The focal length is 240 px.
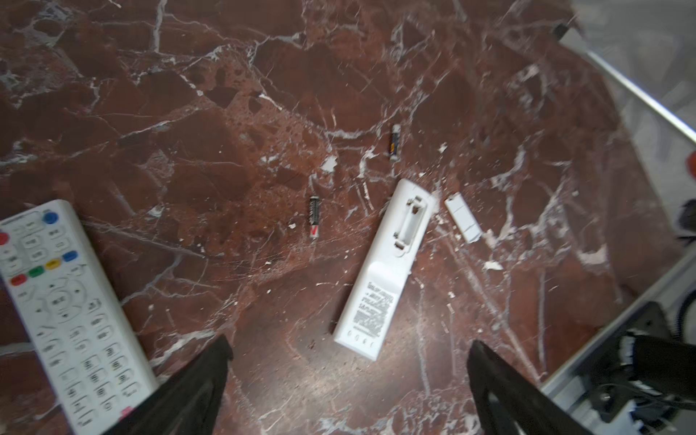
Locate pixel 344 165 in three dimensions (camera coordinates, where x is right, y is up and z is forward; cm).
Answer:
(-0.3, 5.5, 28.3)

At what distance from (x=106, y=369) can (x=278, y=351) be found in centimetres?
12.7

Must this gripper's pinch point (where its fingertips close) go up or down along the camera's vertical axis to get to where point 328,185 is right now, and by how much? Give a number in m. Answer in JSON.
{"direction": "up", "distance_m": 0.083}

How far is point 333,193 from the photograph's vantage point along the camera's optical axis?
27.4 cm

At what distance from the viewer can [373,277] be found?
0.251 meters

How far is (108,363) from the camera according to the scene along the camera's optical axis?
0.185 m

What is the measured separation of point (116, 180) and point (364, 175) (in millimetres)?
240

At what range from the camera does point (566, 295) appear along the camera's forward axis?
1.128 ft

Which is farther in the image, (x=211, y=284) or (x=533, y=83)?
(x=533, y=83)

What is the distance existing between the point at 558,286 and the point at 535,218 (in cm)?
9.4

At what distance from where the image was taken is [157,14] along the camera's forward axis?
0.252 meters

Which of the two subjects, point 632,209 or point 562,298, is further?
point 632,209

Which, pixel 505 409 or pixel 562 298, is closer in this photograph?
pixel 505 409

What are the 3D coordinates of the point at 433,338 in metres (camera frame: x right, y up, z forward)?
(0.100, -0.130, 0.280)

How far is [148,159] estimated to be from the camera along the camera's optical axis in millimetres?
230

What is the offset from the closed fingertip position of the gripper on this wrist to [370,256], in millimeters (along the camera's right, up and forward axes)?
(26, 12, 164)

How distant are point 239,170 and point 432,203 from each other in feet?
0.701

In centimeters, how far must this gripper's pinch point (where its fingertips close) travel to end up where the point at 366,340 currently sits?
16.0

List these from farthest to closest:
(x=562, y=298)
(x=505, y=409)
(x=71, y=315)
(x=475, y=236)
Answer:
(x=562, y=298)
(x=475, y=236)
(x=71, y=315)
(x=505, y=409)

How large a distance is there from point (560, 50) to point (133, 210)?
66.3 cm

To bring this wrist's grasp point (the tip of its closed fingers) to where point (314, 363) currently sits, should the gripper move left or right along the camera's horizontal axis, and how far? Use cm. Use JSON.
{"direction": "left", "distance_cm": 3.1}

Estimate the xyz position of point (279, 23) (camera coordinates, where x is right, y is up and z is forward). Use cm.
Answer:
(-8.0, 21.3, 28.8)

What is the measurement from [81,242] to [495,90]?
0.512 metres

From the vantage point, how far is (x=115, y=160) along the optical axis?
0.223m

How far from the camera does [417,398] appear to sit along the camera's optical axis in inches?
10.39

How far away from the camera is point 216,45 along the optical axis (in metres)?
0.264

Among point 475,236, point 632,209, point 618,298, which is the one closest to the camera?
point 475,236
